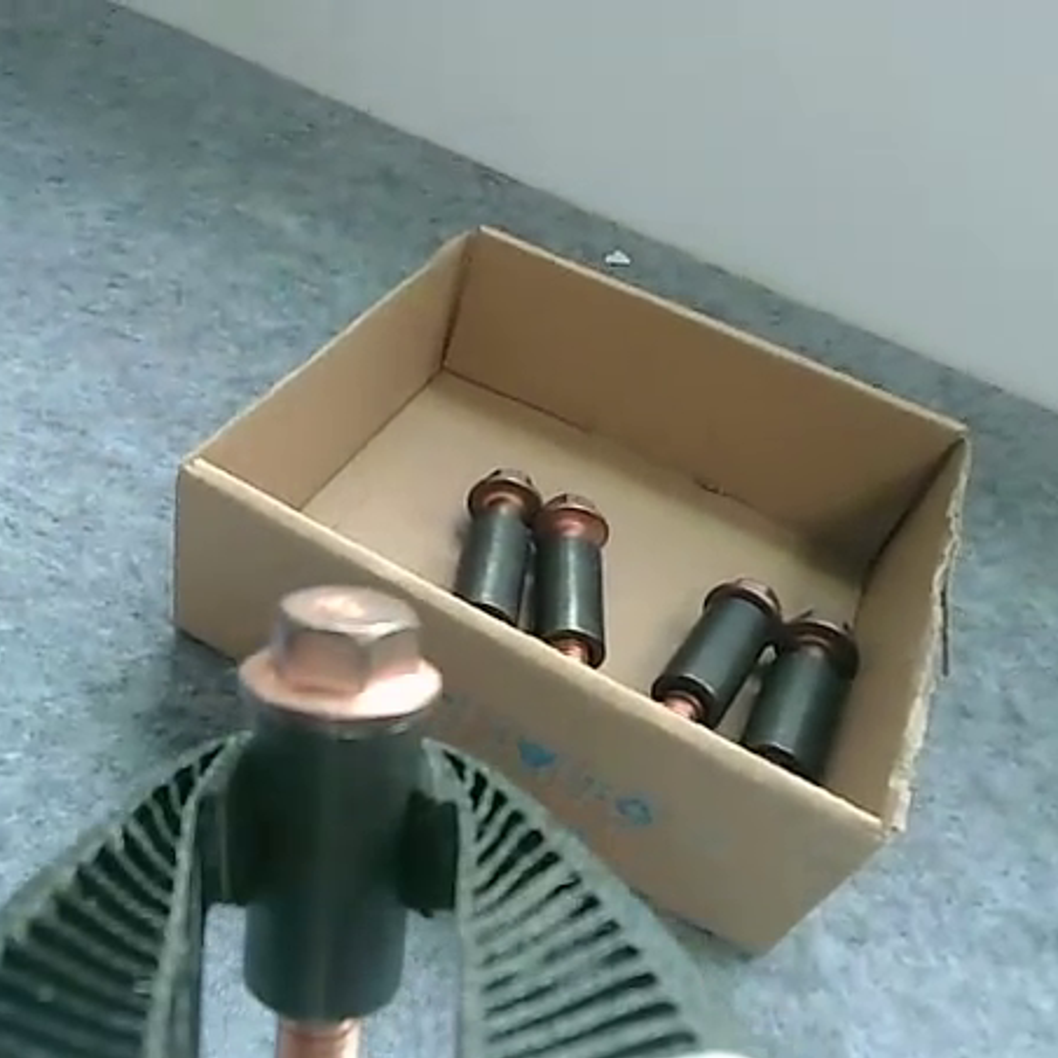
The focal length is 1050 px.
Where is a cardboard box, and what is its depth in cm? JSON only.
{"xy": [733, 457], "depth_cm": 32.0}
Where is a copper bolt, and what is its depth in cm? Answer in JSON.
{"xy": [312, 1054], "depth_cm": 11.9}
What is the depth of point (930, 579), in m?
0.246
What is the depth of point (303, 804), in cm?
10.6
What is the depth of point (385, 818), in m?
0.108
